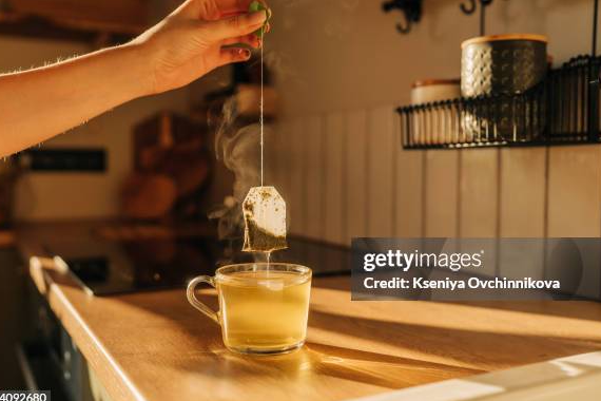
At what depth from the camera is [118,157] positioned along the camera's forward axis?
2566mm

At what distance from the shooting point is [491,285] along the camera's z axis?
1116 millimetres

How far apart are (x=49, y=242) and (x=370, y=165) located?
95 centimetres

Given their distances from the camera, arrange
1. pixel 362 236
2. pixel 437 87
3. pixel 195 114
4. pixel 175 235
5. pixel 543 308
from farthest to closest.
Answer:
pixel 195 114
pixel 175 235
pixel 362 236
pixel 437 87
pixel 543 308

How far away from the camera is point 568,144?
0.94 meters

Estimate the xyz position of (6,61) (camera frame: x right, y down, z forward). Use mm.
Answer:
(-1164, -549, 2372)

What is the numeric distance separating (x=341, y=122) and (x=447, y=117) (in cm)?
60

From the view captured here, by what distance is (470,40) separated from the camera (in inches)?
39.2

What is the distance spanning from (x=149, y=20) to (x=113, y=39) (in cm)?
22

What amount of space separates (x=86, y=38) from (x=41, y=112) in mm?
1885

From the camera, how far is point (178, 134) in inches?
96.4

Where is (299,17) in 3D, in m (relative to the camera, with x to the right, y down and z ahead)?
(0.00, -0.57, 1.87)

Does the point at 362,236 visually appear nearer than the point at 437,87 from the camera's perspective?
No

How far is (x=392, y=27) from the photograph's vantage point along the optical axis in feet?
4.81

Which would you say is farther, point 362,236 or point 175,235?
point 175,235

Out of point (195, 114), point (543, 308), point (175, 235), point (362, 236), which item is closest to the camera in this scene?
point (543, 308)

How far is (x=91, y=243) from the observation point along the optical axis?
1.73m

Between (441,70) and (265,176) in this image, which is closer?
(441,70)

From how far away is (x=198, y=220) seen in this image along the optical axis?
2486 mm

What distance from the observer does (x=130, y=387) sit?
23.2 inches

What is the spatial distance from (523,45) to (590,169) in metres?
0.24

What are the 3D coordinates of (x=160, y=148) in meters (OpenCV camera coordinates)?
(-0.56, -0.21, 2.41)

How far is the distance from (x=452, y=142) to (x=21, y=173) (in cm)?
183
